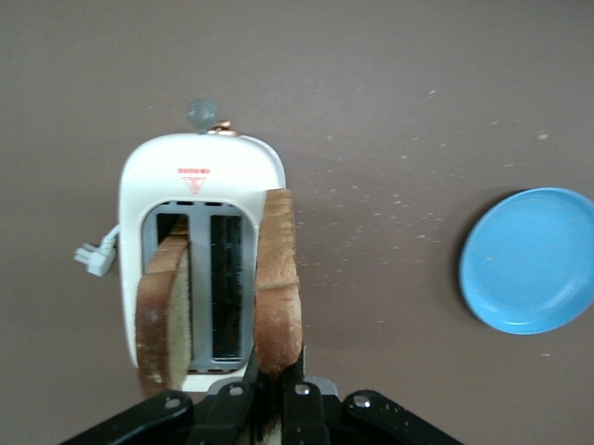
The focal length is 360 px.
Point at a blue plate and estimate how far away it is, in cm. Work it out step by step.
Pixel: (526, 263)
Edge pixels: (526, 191), (526, 334)
Span in pixels = 334 − 191 = 143 px
Physical span ≈ 19.2 cm
Distance = focal length × physical span / span in pixels = 360 × 19.2 / 143 = 48.3 cm
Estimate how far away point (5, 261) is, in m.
0.433
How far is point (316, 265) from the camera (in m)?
0.461
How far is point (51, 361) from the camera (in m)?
0.464
